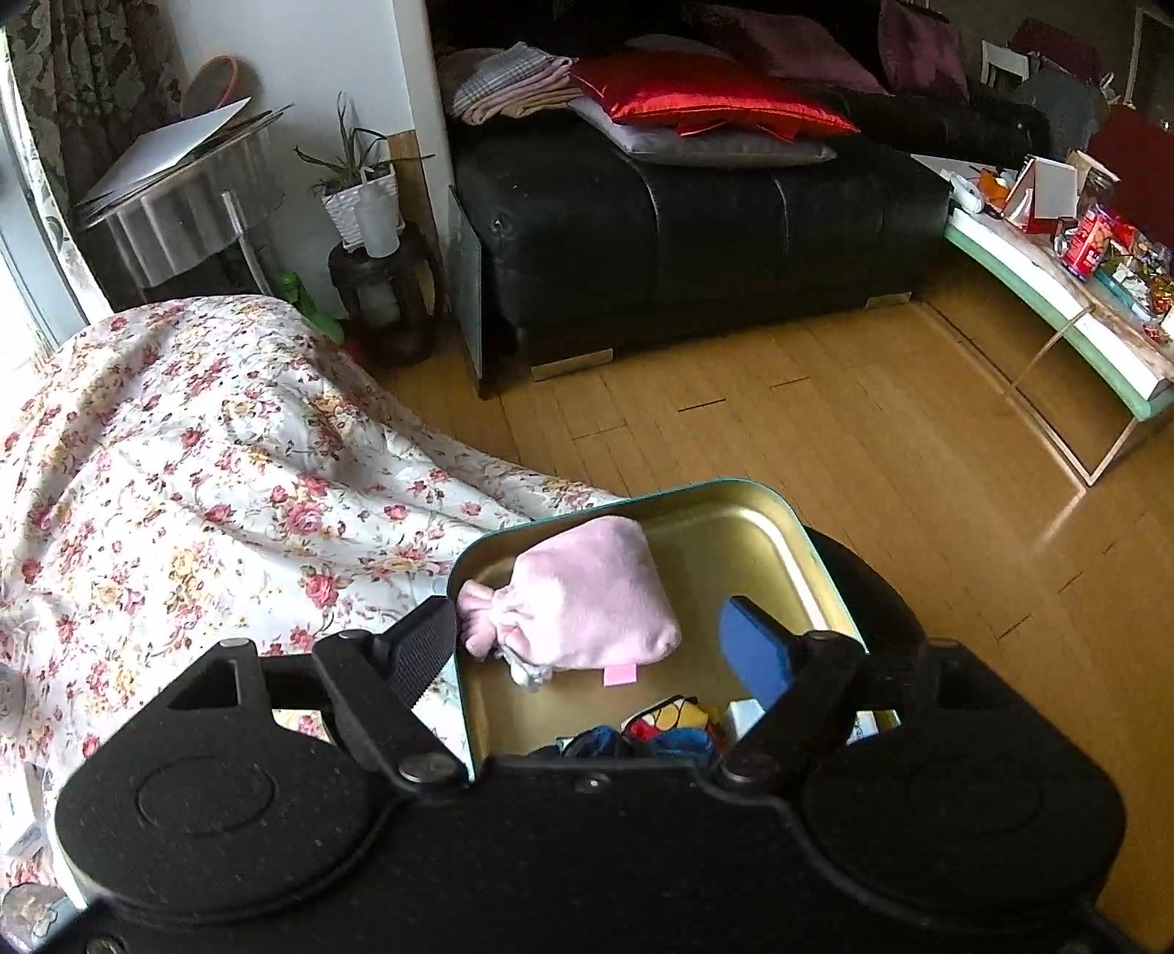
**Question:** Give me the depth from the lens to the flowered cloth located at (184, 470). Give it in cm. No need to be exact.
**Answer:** 35

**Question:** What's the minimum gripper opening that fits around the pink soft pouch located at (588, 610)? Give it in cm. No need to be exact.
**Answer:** 7

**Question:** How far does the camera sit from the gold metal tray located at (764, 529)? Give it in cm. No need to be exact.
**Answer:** 31

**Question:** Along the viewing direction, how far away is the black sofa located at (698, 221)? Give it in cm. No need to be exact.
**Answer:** 76

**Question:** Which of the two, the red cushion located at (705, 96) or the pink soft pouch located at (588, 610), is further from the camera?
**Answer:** red cushion

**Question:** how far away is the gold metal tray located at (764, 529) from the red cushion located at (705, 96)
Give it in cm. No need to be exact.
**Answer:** 67

